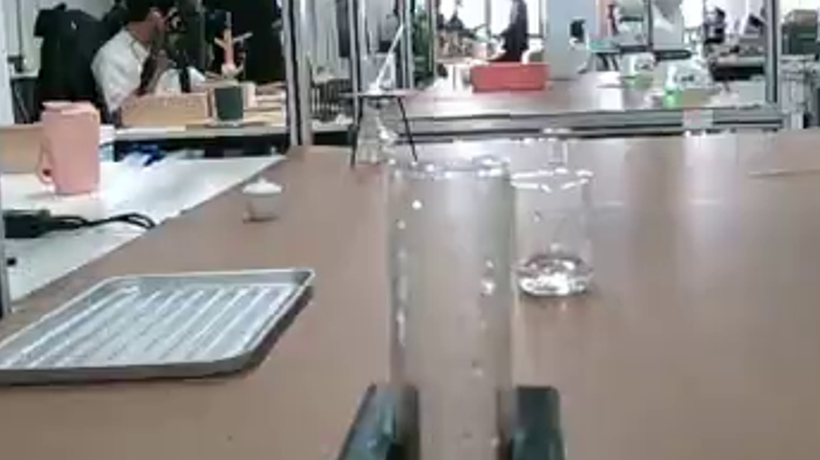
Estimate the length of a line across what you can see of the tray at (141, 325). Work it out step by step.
Physical size: about 20.5 cm
Edges: (16, 333), (290, 320)
Apparent size = sqrt((290 - 16)^2 + (333 - 320)^2) = 274 px
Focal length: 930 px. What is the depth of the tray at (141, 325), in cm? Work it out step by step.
Depth = focal length * physical size / apparent size = 930 * 20.5 / 274 = 69.6 cm
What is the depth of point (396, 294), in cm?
13.5
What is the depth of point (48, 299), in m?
0.828
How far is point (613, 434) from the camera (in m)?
0.509
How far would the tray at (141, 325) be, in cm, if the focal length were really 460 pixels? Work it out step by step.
Depth = focal length * physical size / apparent size = 460 * 20.5 / 274 = 34.4 cm
